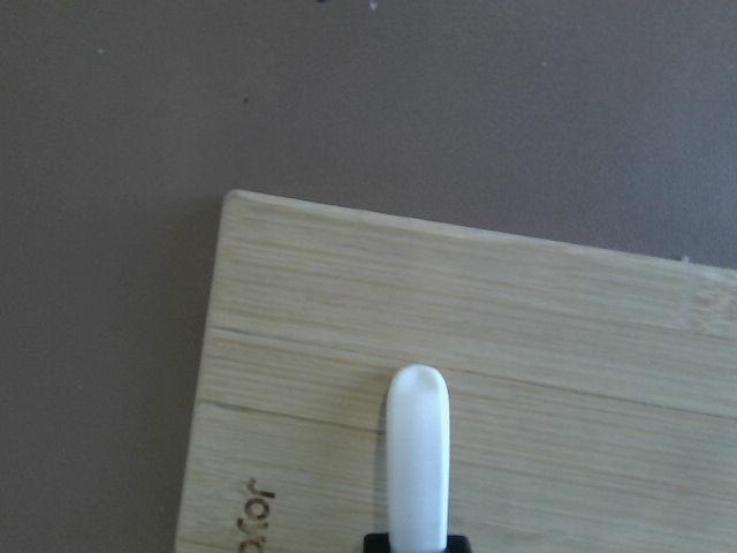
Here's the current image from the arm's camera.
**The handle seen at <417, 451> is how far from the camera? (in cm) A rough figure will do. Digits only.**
14

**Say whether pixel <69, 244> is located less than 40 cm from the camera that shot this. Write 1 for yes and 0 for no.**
1

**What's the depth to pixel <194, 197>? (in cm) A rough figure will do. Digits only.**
17

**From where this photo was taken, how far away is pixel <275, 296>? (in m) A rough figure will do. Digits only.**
0.16

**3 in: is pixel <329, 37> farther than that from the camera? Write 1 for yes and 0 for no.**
1

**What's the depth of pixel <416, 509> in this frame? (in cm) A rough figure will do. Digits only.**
14

